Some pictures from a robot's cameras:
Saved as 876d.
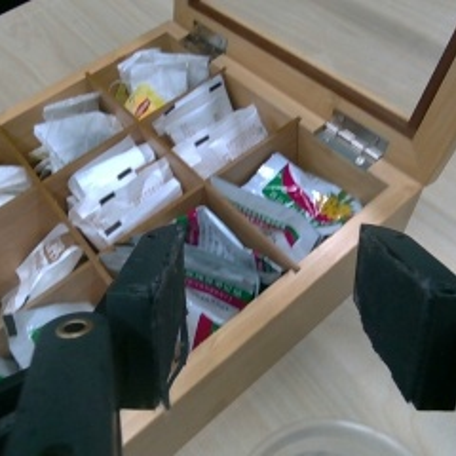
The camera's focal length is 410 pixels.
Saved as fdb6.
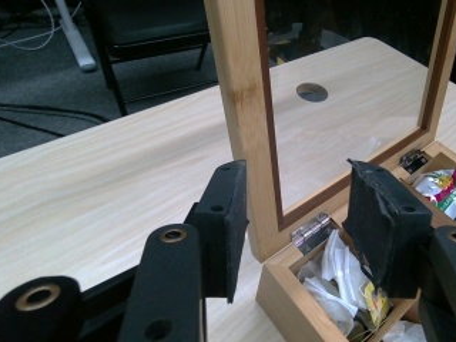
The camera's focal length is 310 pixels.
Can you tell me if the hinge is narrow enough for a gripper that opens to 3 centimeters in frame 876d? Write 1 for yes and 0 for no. 1
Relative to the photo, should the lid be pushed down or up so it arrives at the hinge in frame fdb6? down
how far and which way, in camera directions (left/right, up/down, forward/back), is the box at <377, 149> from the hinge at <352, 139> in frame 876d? 1.1 centimeters right, then 0.7 centimeters down, then 0.7 centimeters back
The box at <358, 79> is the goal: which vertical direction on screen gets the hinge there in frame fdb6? up
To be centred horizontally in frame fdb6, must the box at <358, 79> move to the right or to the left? left
